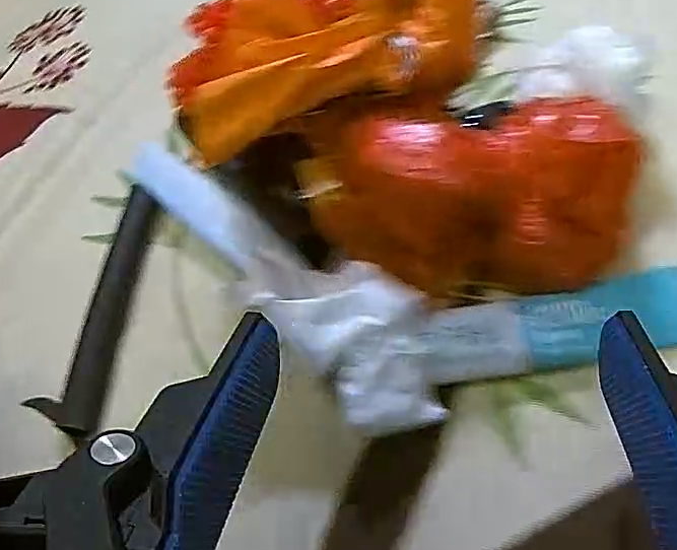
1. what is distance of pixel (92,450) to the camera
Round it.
About 8 cm.
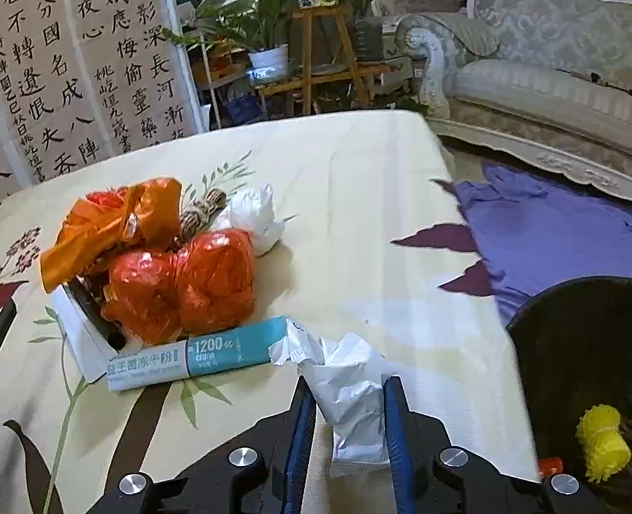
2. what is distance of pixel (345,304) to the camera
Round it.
About 18 cm.
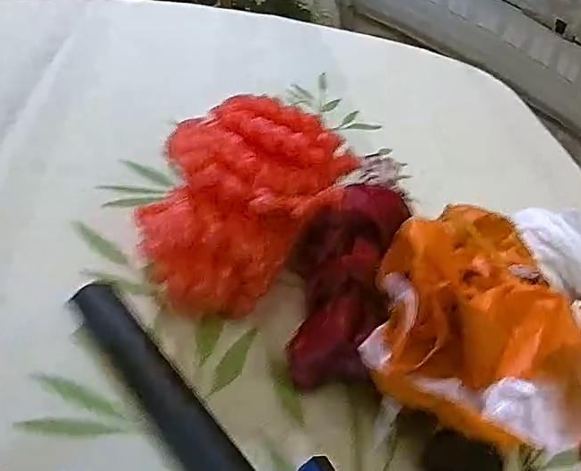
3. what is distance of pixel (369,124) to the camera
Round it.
About 28 cm.
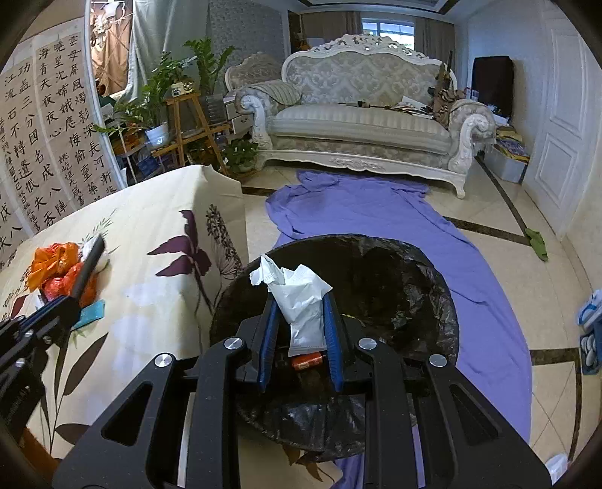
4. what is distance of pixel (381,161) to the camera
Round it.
About 147 cm.
